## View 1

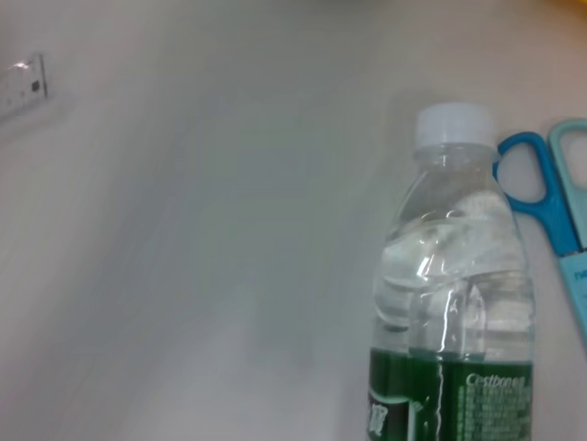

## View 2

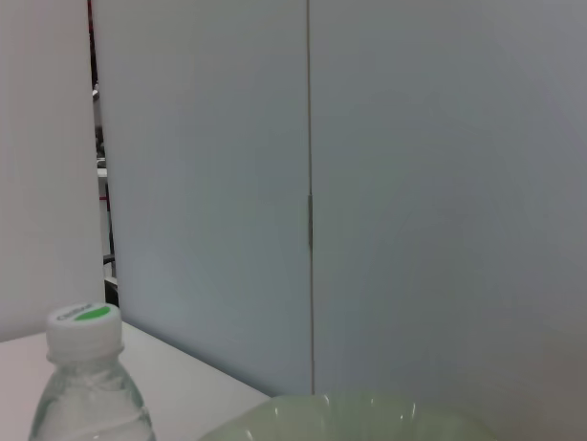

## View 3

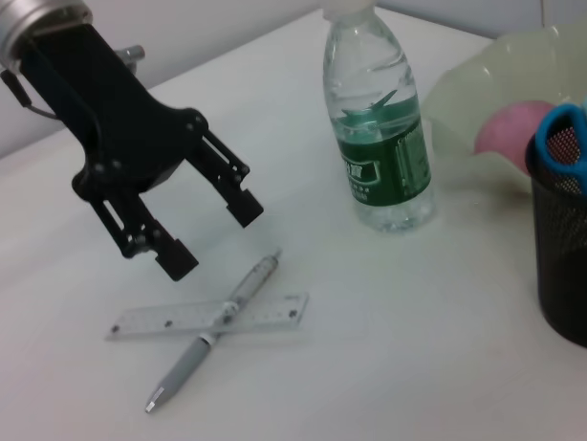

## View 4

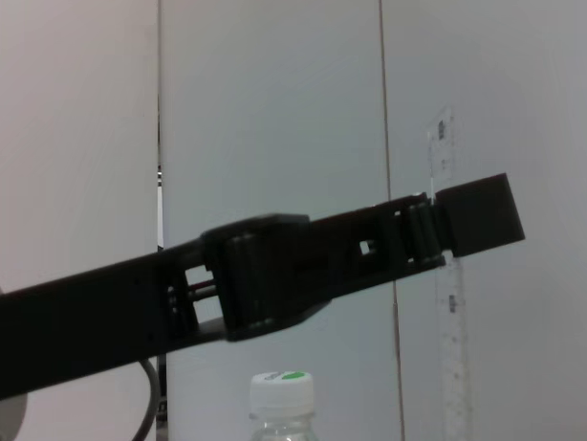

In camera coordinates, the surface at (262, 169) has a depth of 70 centimetres.
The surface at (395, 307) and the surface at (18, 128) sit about 52 centimetres from each other.
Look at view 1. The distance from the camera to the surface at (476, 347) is 21 centimetres.
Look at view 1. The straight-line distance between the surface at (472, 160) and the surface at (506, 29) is 6 centimetres.
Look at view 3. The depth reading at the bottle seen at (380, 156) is 38 centimetres.
